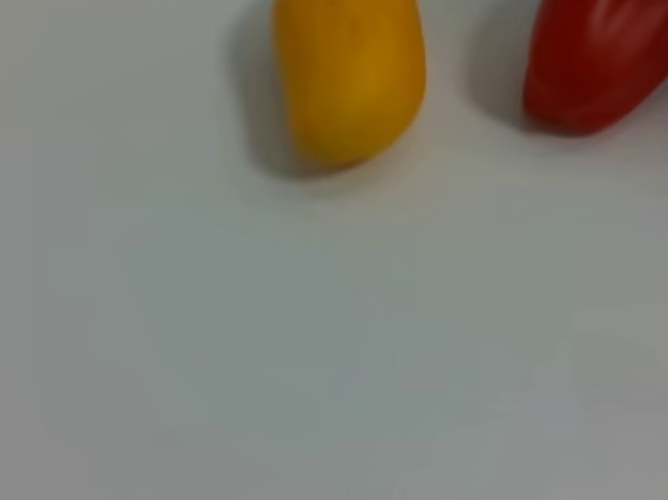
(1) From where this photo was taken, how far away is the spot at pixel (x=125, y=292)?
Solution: 0.389 metres
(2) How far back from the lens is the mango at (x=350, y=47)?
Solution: 0.394 metres
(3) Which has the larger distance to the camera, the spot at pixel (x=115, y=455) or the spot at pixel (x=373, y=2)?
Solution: The spot at pixel (x=373, y=2)
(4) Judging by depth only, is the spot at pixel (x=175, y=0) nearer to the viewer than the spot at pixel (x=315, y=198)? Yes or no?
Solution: No
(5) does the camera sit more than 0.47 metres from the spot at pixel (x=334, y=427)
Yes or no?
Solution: No
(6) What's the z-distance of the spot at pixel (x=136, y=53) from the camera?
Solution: 0.464 metres
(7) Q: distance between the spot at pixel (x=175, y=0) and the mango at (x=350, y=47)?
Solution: 0.123 metres
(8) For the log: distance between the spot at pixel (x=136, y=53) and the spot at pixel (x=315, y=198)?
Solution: 0.107 metres
